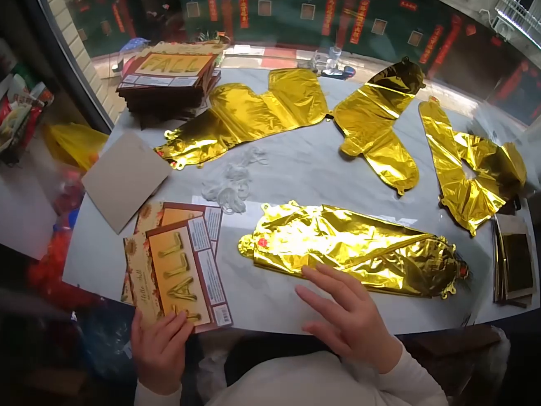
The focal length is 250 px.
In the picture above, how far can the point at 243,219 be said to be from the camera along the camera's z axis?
434mm

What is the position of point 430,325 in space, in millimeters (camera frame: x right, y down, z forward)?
(292, 220, 355)

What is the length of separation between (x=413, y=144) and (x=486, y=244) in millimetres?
298

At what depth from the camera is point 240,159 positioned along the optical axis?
474 mm

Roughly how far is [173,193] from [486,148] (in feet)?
2.442

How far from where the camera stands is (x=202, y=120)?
52.1cm

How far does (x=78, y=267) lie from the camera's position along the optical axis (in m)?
0.375

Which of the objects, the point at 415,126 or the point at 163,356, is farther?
the point at 415,126

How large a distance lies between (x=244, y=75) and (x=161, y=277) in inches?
19.87

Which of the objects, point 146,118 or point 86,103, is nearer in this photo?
point 146,118

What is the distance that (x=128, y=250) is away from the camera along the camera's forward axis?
15.75 inches

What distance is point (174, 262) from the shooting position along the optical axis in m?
0.399

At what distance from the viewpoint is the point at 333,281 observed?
28.9cm

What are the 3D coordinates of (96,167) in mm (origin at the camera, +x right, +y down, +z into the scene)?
(-384, -80, 461)

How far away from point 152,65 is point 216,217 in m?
0.376

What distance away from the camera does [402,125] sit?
0.536 meters

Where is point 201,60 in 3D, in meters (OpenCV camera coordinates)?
(-0.142, -0.299, 0.456)

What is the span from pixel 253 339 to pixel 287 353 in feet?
0.297

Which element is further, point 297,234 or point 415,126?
point 415,126

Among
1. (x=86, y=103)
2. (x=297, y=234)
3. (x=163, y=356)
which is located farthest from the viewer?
(x=86, y=103)

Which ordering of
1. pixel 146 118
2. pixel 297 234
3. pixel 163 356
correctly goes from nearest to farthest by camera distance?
pixel 163 356 → pixel 297 234 → pixel 146 118

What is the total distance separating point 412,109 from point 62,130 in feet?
3.842

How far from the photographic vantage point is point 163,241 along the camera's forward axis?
16.14 inches
